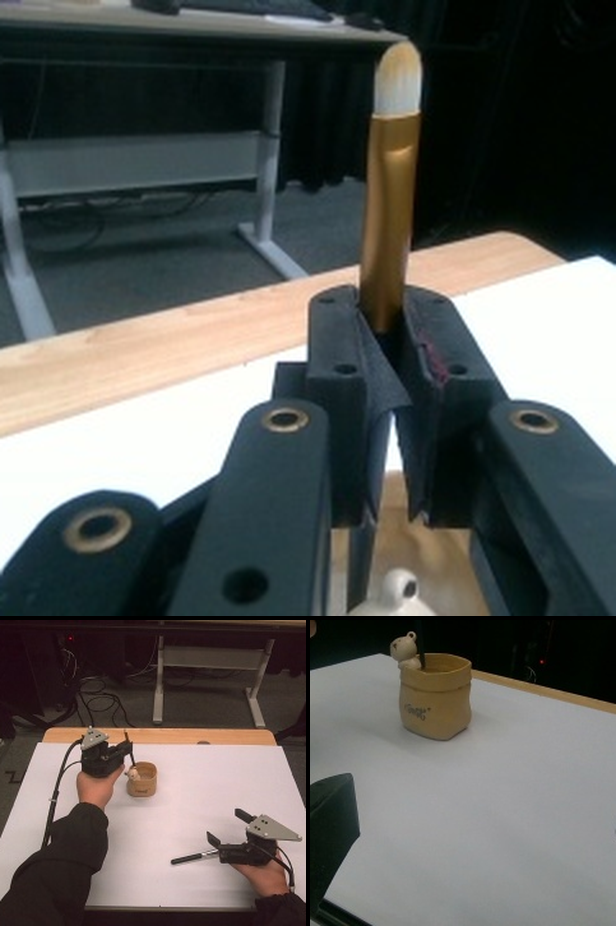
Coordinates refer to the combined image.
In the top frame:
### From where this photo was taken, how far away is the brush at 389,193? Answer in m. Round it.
From the viewpoint of this photo, the brush at 389,193 is 0.09 m away.

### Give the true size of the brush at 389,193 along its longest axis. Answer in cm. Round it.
Based on the photo, the length of the brush at 389,193 is estimated at 5 cm.

